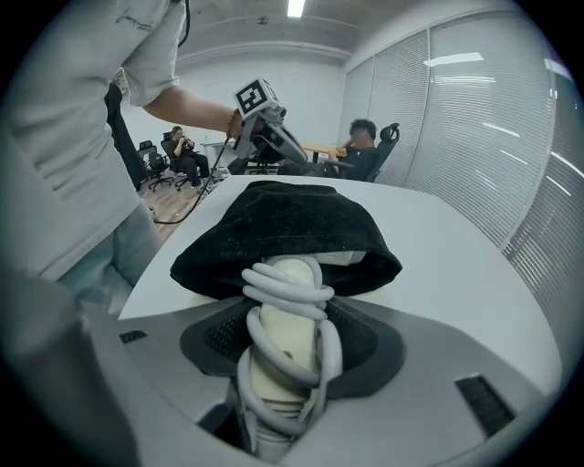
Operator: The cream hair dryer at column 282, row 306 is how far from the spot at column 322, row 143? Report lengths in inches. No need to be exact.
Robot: 132 inches
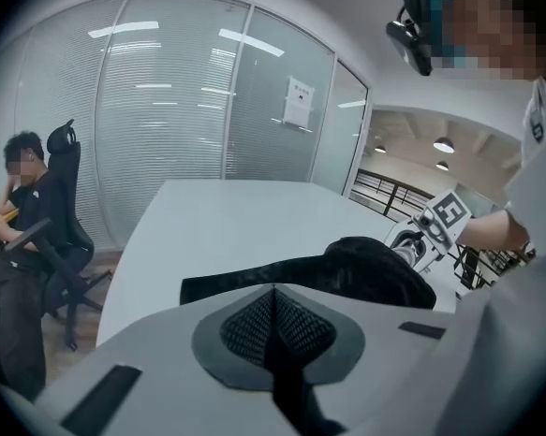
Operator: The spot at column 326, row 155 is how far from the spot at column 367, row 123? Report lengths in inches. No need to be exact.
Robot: 39 inches
